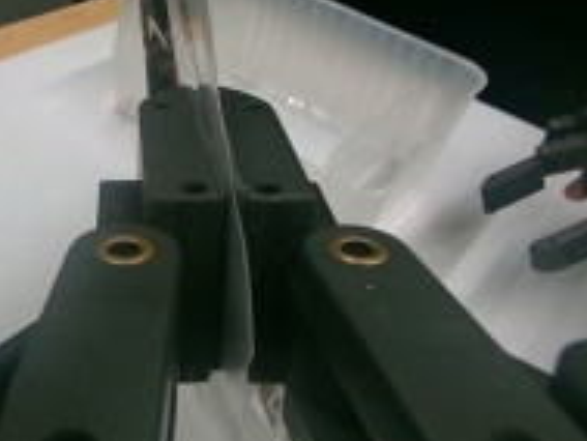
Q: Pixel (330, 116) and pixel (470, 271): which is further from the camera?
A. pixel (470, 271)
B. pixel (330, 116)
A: B
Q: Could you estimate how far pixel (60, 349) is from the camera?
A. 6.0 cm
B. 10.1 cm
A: A
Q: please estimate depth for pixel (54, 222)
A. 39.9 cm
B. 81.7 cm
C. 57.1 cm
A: A
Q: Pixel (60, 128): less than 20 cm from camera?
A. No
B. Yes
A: A
